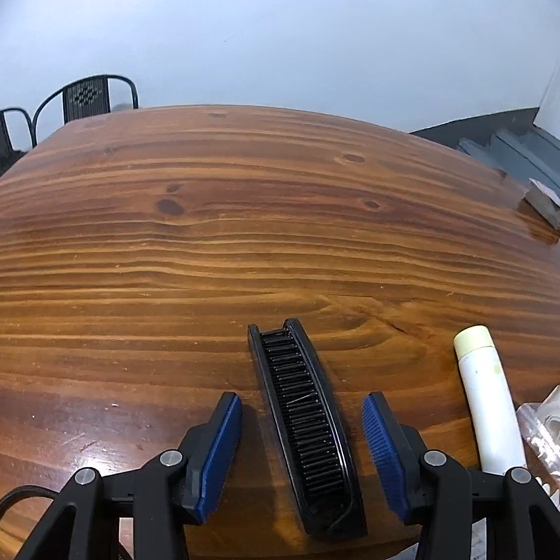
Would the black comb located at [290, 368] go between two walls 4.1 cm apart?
Yes
